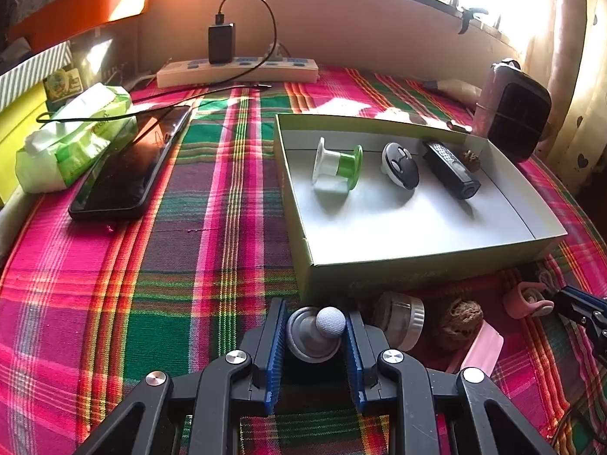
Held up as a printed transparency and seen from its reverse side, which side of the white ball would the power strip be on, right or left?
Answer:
Right
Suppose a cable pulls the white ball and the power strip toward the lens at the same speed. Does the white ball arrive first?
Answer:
Yes
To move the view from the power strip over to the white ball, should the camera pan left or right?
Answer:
Right
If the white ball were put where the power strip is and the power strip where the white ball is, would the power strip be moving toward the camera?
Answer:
Yes
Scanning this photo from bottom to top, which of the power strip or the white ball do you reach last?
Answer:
The power strip
